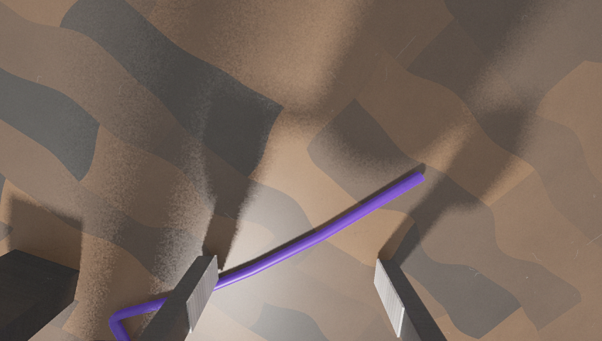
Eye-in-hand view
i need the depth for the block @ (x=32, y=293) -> 0.121 m
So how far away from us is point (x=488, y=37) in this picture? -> 0.104 m
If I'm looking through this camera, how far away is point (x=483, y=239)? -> 0.135 m
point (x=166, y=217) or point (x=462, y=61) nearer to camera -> Point (x=462, y=61)
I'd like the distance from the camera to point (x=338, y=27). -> 0.103 m
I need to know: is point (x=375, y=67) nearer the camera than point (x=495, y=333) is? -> Yes
